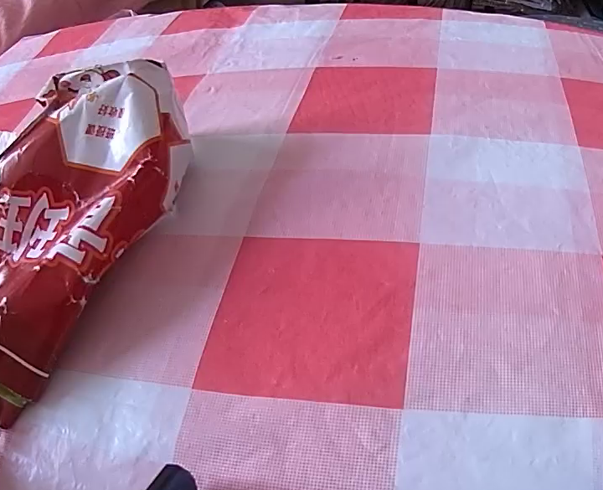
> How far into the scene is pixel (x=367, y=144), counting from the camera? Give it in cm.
About 18.8 cm
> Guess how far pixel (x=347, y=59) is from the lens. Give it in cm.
About 23.7 cm
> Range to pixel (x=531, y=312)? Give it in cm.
About 12.8 cm
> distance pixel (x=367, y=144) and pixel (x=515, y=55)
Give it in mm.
About 100 mm
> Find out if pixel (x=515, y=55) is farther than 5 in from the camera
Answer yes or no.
Yes
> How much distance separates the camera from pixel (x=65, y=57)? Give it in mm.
About 312 mm
